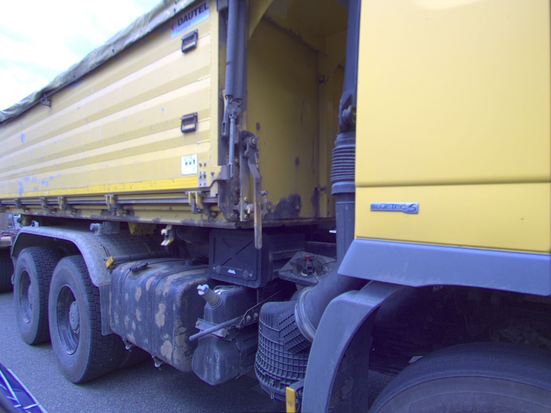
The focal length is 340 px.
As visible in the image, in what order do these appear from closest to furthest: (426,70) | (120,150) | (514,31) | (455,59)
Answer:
(514,31) → (455,59) → (426,70) → (120,150)

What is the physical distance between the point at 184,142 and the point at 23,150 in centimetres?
260

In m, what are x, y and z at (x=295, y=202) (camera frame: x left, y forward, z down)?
(-0.12, 2.00, -0.02)

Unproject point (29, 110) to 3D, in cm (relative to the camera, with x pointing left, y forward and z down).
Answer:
(242, 337, -92)

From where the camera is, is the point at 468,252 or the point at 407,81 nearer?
the point at 407,81

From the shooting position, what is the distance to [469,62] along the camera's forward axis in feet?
3.60

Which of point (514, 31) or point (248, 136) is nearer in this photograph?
point (514, 31)

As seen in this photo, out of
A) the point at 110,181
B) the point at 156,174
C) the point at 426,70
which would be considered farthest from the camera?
the point at 110,181

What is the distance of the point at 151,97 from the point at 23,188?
2750mm

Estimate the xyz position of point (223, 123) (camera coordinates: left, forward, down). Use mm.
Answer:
(244, 1595, -377)

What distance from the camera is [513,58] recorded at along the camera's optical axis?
3.31 feet

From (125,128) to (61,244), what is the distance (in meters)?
2.91

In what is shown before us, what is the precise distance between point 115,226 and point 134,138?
125cm

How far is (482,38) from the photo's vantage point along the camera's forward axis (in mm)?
1092

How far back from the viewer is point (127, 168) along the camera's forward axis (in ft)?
6.26

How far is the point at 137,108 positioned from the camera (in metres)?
1.69

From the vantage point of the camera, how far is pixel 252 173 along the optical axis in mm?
1855

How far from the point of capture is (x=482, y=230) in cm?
301

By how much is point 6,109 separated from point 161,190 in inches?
132

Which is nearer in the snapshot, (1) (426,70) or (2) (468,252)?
(1) (426,70)

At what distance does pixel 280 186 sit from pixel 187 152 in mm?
611

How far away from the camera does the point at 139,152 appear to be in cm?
173

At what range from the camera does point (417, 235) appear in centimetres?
262
